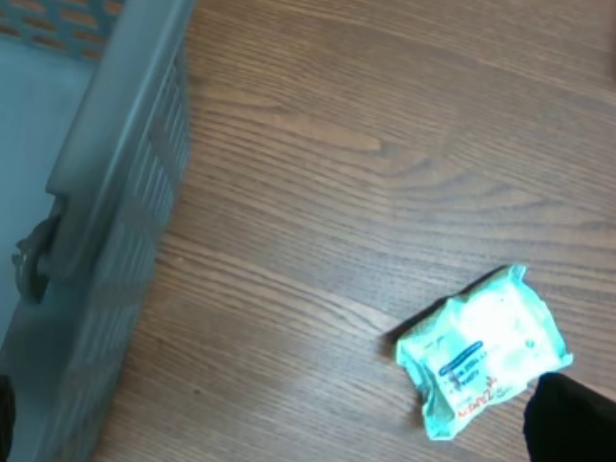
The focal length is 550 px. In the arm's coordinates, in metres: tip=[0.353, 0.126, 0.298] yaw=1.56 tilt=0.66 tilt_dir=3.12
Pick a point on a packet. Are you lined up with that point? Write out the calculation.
Packet: at (484, 345)
Going straight down, the gripper lands at: (257, 336)
Gap right in the image ≈ 0.153 m
Gap up in the image ≈ -0.003 m
Image right, in the arm's axes = (cos(yaw), sin(yaw)) = (cos(1.56), sin(1.56)) = (0.011, 1.000)
Image up, in the arm's axes = (-sin(yaw), cos(yaw)) = (-1.000, 0.011)
Move = gap right × image right + gap up × image up = 0.153 × (0.011, 1.000) + (-0.003) × (-1.000, 0.011) = (0.005, 0.153) m
Target = tip + move = (0.353, 0.126) + (0.005, 0.153) = (0.358, 0.279) m
Distance to move = √(0.005² + 0.153²) = 0.153 m
Lined up (within 0.02 m)? 0.153 ≥ 0.02, so no
